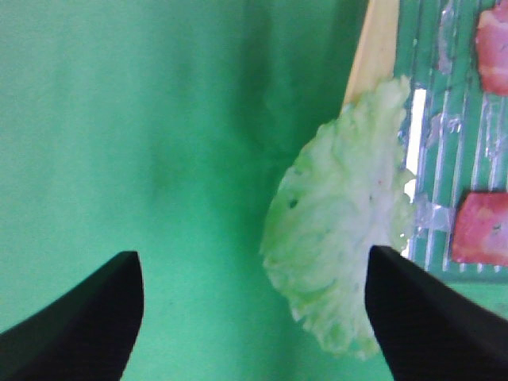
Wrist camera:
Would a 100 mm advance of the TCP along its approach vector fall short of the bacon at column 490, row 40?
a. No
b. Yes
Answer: b
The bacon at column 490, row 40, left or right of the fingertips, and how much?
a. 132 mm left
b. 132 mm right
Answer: b
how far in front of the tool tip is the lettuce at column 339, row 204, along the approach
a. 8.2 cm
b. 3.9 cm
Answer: b
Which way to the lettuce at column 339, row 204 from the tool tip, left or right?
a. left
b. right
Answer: b
